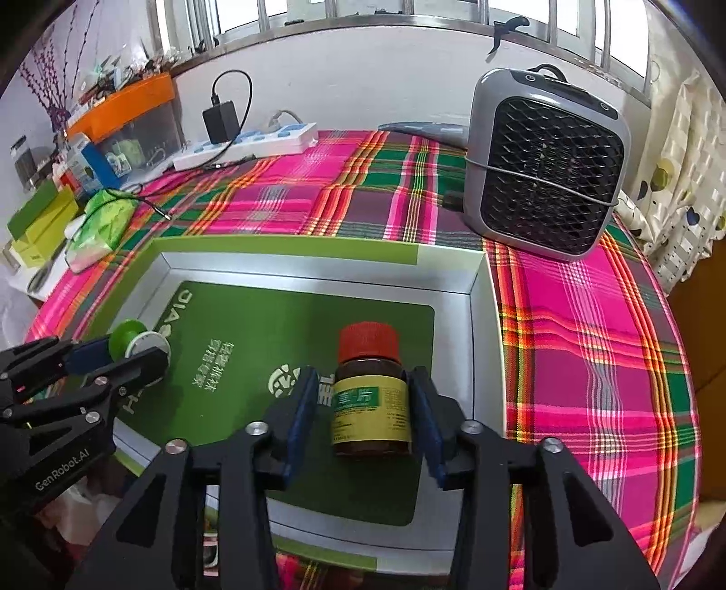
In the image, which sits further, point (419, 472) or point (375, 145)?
point (375, 145)

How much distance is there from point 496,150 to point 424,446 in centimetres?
16.3

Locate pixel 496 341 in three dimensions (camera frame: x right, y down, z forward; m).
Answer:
(0.056, 0.015, 0.106)

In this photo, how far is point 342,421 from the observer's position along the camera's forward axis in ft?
0.317

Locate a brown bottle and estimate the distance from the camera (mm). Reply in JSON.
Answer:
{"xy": [370, 400], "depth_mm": 97}

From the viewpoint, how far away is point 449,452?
0.227 ft

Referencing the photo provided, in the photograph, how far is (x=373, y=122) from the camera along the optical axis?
1.495 ft

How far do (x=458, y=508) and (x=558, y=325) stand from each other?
4.81 inches

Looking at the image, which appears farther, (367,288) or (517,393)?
(367,288)

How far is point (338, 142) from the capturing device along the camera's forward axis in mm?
345

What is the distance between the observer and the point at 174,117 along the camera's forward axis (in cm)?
43.6

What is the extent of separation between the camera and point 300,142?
317mm

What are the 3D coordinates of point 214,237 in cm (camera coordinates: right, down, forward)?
(-9.5, -4.4, 16.1)

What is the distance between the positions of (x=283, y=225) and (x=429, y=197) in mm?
132

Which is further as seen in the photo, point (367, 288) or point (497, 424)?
point (367, 288)

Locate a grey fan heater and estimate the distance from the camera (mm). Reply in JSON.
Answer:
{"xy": [545, 168], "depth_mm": 129}

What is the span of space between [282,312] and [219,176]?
0.272 meters

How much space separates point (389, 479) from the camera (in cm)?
10.3

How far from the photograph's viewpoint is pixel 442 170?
274mm
